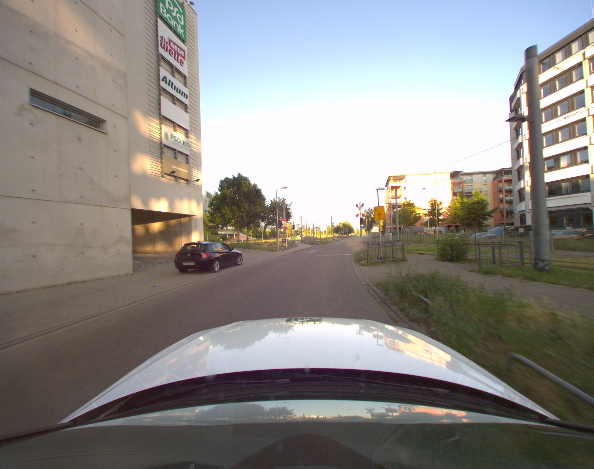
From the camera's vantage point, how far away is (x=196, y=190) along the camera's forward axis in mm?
22145

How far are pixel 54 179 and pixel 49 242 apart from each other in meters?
2.08

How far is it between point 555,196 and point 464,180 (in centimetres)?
3494

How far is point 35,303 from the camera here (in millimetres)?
5508

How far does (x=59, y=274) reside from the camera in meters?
7.46

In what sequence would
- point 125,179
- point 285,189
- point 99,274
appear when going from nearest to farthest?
1. point 99,274
2. point 125,179
3. point 285,189

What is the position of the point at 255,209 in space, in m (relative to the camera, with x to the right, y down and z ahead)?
(-6.95, -3.55, 33.53)

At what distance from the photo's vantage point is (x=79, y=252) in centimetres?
799

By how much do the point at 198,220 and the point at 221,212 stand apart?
9427 millimetres

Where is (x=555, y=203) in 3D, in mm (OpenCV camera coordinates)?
(31402, -3619, 27415)

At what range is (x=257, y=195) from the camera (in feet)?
110

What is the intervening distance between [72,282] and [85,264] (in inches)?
26.8

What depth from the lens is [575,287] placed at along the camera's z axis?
5.15 metres

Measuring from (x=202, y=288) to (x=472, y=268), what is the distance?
31.0ft

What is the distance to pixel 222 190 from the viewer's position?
107 feet

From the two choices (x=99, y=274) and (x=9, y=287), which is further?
(x=99, y=274)

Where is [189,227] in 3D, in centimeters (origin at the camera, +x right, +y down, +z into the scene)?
(-1099, -57, 2193)

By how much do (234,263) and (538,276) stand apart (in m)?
11.9

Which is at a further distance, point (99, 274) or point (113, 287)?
point (99, 274)

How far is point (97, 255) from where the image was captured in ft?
27.9

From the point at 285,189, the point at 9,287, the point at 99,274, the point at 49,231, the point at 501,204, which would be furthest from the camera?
the point at 501,204

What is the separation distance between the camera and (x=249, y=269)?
11.3 m

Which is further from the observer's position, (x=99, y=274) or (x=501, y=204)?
(x=501, y=204)
